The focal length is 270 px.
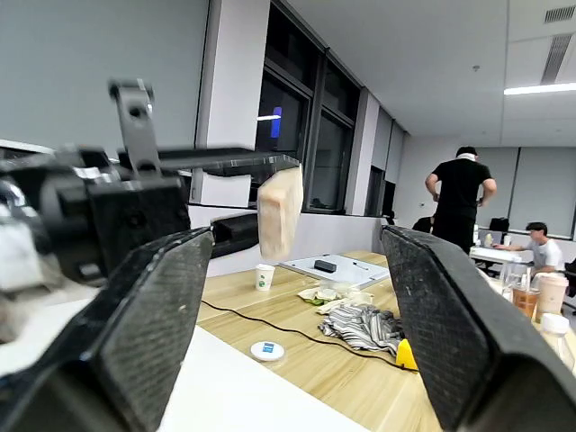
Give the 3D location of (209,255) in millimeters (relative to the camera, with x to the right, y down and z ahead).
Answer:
(-30, 11, 98)

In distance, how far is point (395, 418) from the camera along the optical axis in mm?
483

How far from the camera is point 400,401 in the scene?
0.531 m

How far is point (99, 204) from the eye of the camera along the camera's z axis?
113 mm

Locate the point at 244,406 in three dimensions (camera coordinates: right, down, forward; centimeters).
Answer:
(-8.1, 29.9, 45.1)

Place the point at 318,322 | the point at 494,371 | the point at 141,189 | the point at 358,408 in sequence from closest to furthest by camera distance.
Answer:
1. the point at 494,371
2. the point at 141,189
3. the point at 358,408
4. the point at 318,322

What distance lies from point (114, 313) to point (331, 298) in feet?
3.406

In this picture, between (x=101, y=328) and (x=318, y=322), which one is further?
(x=318, y=322)

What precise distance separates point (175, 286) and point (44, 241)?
83mm

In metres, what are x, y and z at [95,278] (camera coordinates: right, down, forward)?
(-0.089, 0.024, 0.124)

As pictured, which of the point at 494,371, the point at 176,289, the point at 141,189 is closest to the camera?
the point at 494,371

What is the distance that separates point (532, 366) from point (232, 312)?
86.5 centimetres

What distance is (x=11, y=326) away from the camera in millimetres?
139

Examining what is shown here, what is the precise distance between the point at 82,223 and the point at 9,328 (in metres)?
0.083

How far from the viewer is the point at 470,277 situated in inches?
2.43

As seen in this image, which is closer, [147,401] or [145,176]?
[147,401]

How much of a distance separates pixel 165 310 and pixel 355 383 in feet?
2.004

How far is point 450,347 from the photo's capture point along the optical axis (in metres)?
0.061

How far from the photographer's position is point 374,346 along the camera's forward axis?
70.7cm

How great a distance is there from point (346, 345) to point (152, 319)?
74.9cm

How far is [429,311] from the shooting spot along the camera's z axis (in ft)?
0.222

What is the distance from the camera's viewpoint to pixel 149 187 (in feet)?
0.394
